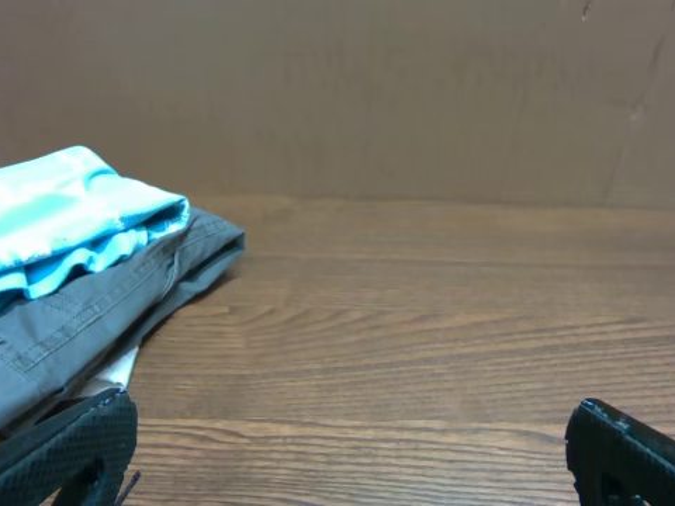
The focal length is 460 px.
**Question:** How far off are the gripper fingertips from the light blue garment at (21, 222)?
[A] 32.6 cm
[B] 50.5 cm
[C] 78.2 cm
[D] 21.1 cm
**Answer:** [A]

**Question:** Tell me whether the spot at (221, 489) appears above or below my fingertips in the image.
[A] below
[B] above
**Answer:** [A]

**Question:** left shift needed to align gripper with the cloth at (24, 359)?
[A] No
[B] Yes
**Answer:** [B]

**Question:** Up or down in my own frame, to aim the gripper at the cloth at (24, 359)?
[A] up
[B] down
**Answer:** [B]

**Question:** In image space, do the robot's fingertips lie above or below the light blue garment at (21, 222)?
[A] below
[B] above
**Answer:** [A]

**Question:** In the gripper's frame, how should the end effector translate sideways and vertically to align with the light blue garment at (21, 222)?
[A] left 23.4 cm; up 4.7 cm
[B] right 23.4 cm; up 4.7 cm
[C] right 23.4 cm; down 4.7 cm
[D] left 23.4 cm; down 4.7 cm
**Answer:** [D]

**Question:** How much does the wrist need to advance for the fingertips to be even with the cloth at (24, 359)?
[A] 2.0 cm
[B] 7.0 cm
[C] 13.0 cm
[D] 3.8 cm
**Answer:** [C]

